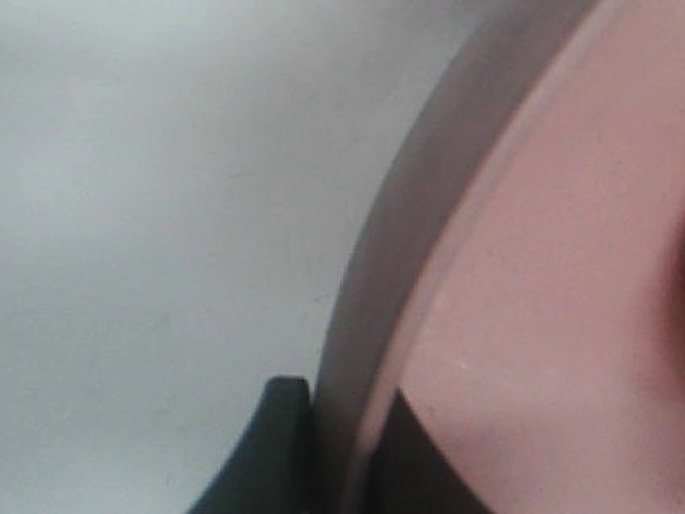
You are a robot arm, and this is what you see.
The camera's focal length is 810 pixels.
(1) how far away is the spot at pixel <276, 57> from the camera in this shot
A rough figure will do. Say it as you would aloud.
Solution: Twenty-one centimetres
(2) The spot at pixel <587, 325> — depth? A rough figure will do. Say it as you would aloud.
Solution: Thirteen centimetres
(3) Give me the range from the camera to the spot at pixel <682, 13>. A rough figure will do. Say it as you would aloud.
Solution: Eleven centimetres
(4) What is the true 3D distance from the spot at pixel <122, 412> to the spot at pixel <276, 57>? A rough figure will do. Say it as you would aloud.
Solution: Eleven centimetres
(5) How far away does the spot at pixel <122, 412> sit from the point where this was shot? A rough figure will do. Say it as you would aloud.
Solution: Twenty-three centimetres
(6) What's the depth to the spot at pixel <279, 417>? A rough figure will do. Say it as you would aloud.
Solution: Ten centimetres
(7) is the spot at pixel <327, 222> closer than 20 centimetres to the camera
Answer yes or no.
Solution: No
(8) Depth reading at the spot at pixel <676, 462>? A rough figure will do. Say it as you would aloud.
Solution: Fifteen centimetres
